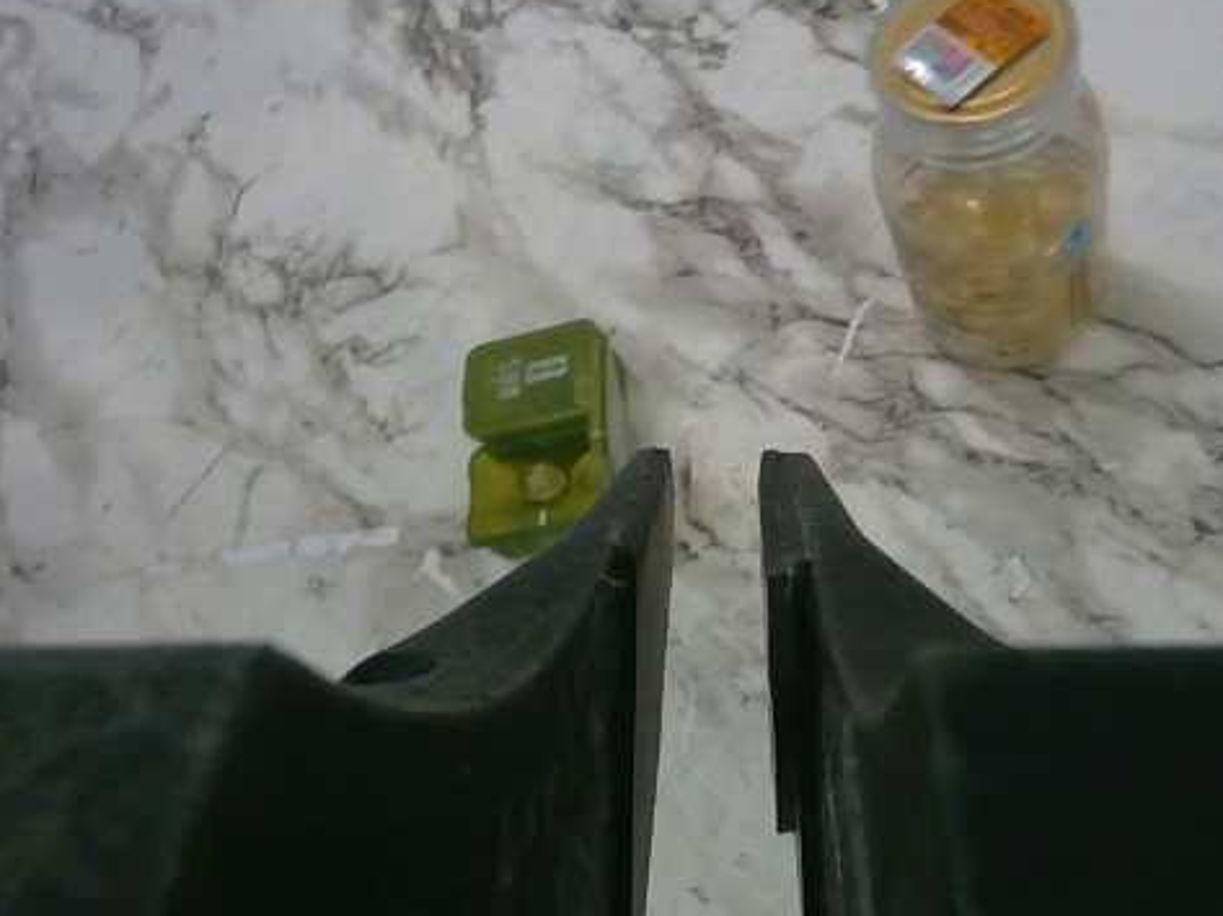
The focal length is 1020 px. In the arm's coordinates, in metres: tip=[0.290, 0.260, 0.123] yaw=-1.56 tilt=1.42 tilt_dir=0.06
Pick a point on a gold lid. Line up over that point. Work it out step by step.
Gold lid: at (1027, 78)
Spot straight below the gripper: (866, 644)
Gap right in the picture: about 0.055 m
Gap up in the picture: about 0.073 m
Picture right, in the arm's axes = (cos(yaw), sin(yaw)) = (cos(-1.56), sin(-1.56)) = (0.011, -1.000)
Picture up, in the arm's axes = (-sin(yaw), cos(yaw)) = (1.000, 0.011)
Move = gap right * picture right + gap up * picture up = 0.055 * (0.011, -1.000) + 0.073 * (1.000, 0.011) = (0.074, -0.054) m
New position = tip + move = (0.290, 0.260) + (0.074, -0.054) = (0.364, 0.206) m
Distance to move = sqrt(0.074^2 + (-0.054)^2) = 0.092 m
Already lined up (within 0.02 m)? 0.092 >= 0.02, so no
